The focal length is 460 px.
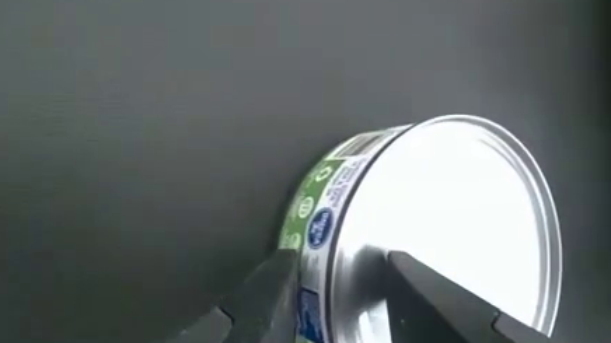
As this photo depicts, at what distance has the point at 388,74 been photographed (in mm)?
150

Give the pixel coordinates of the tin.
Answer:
(440, 258)

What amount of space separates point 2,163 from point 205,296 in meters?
0.055

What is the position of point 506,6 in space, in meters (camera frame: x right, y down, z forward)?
(0.078, -0.064, 0.180)

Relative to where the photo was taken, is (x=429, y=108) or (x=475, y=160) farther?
(x=429, y=108)

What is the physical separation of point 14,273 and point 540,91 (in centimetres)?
19.2

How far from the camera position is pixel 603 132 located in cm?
21.0

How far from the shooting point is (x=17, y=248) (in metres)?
0.098

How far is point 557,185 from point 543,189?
2.39 inches

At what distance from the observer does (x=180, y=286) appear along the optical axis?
0.114 m

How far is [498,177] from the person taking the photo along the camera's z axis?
0.131 meters

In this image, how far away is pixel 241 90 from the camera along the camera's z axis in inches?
4.93

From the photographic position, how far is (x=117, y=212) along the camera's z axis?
0.108 meters

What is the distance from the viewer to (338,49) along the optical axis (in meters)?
0.141

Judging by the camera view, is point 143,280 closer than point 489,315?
No

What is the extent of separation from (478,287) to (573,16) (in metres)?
0.144

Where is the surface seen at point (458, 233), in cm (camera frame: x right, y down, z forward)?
(4.1, 1.7, 12.3)

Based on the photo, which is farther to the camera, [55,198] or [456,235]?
[456,235]
